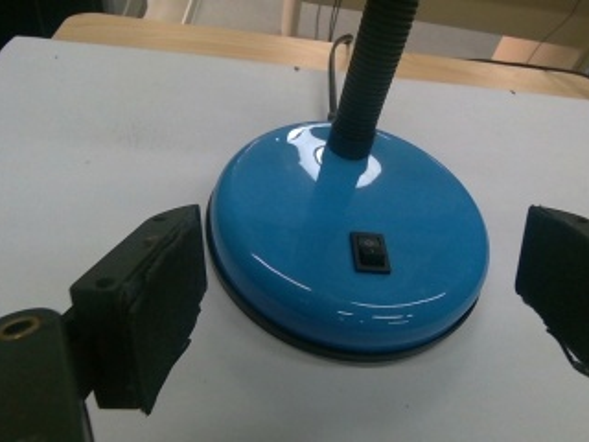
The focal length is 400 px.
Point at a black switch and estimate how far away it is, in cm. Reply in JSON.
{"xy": [370, 253], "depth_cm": 17.0}
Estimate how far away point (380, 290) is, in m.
0.162
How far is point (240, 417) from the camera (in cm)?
14.2
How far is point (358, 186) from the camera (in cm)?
20.1
